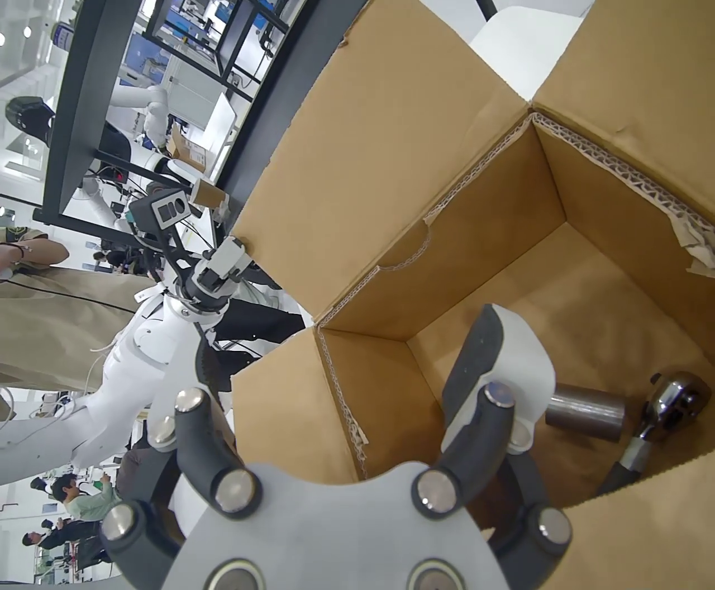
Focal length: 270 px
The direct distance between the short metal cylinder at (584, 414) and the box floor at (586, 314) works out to 8.9 cm.
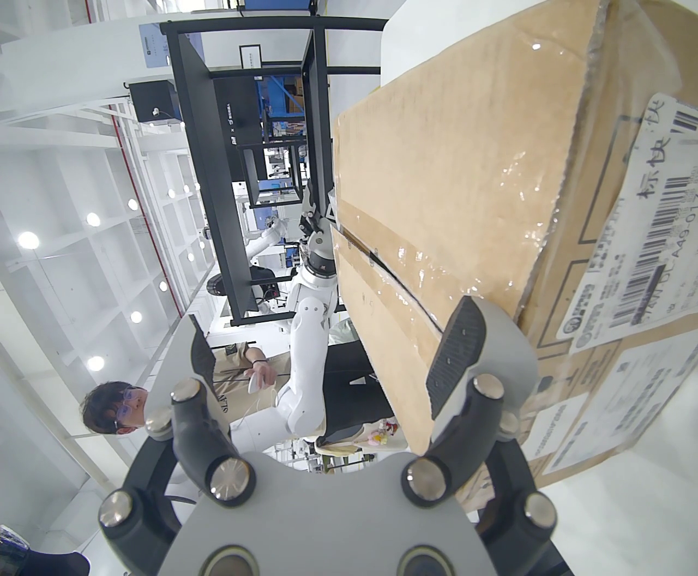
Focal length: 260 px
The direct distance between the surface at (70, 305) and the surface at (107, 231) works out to 150.7 cm.
